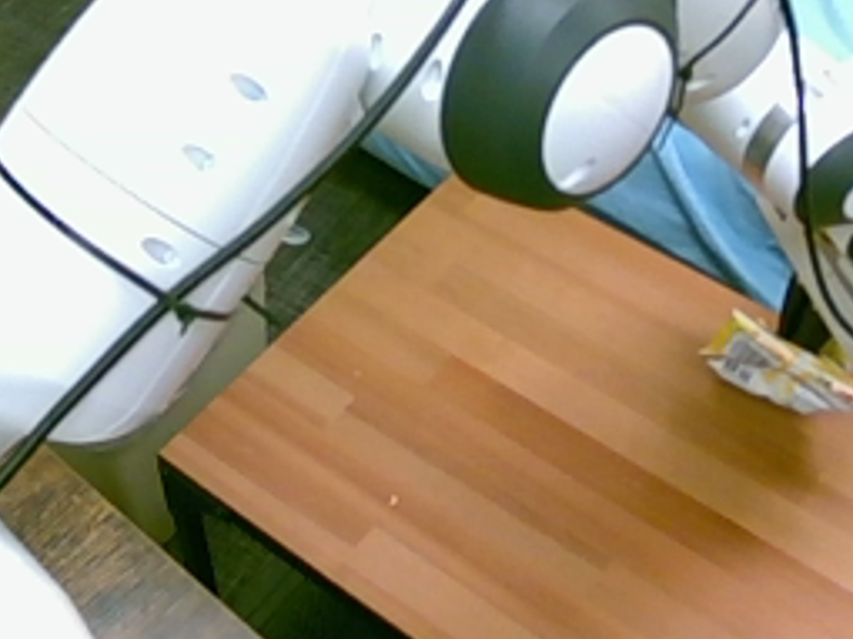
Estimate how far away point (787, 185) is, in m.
0.813
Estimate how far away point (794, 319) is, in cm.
103.4
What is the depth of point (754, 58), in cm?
62.7
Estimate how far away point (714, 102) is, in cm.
65.2
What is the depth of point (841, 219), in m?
0.815
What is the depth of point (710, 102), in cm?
65.1
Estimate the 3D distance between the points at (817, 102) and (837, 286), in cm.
20.0
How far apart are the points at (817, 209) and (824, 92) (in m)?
0.073
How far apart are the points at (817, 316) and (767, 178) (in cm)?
21.7
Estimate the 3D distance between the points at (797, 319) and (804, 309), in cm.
1.4
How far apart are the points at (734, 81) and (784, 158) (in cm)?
19.4
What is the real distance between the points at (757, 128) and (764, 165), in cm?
2.4
